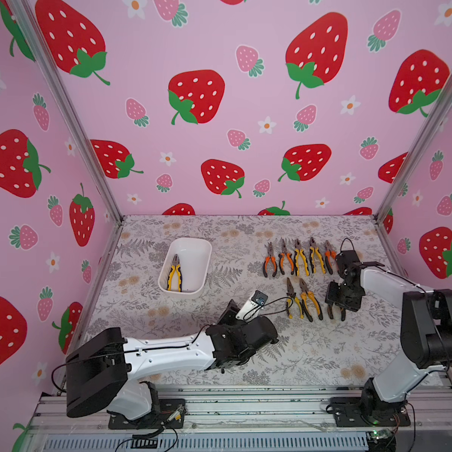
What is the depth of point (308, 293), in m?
0.98
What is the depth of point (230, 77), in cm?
84.0
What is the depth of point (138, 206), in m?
1.22
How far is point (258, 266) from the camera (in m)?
1.07
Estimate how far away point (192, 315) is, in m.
0.94
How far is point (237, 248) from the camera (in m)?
1.13
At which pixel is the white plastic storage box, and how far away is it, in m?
(194, 254), 1.091 m
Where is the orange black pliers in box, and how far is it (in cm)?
(281, 256), 108.8 cm
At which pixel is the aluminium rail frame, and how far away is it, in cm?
(246, 420), 74.6 cm
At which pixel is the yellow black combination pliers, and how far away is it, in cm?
(176, 266), 104.8 cm
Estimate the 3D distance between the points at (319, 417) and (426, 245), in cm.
68.3
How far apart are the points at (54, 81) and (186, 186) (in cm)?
53.3
